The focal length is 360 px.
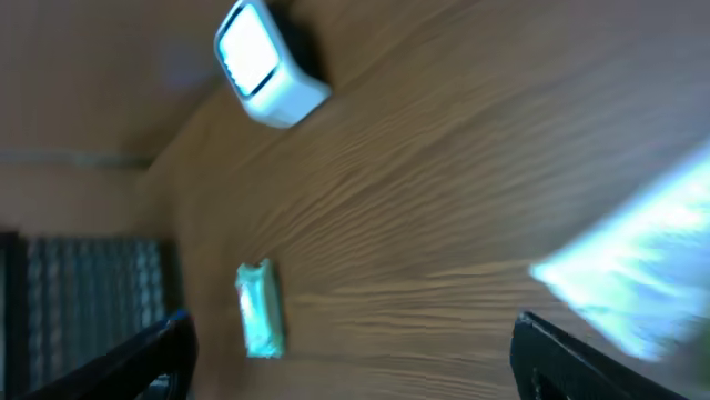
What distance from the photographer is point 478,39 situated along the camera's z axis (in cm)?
29.2

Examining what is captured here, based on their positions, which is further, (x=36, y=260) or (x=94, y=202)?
(x=94, y=202)

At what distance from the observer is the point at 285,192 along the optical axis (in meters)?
0.485

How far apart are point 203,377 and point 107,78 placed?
558mm

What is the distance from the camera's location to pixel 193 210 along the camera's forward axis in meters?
0.711

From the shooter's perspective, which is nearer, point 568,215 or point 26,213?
point 568,215

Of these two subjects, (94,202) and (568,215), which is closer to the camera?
(568,215)

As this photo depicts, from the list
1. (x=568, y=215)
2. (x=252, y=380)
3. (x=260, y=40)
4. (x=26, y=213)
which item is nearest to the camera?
(x=568, y=215)

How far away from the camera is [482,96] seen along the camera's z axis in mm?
290

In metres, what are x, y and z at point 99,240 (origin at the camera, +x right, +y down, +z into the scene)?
(-0.470, 0.078, 0.665)

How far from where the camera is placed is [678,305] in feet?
0.653

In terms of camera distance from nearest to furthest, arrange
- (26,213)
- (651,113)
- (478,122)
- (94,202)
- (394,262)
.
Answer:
(651,113) < (478,122) < (394,262) < (26,213) < (94,202)

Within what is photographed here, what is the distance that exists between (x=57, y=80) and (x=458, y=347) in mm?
704

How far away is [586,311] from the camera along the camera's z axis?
22.6 centimetres

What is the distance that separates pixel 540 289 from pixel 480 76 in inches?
6.72

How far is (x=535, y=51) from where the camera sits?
0.261 meters

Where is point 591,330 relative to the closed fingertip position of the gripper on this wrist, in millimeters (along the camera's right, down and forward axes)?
(158, 52, 140)

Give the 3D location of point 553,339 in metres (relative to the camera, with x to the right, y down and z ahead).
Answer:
(0.042, 0.030, 0.075)

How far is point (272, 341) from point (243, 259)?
15.1 centimetres

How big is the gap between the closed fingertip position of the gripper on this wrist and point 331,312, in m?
0.341

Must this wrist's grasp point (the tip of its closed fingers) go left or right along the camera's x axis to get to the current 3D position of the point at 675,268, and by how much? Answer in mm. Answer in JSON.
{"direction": "right", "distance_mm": 178}

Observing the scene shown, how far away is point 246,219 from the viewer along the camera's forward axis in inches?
22.01

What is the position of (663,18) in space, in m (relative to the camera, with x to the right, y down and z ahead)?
(0.184, -0.106, 0.211)

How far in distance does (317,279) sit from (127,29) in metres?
0.426

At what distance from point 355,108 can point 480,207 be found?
0.581 ft

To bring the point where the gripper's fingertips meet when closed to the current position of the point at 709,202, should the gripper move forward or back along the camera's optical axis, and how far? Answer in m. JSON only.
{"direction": "forward", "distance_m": 0.090}

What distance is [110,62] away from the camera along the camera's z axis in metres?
0.552
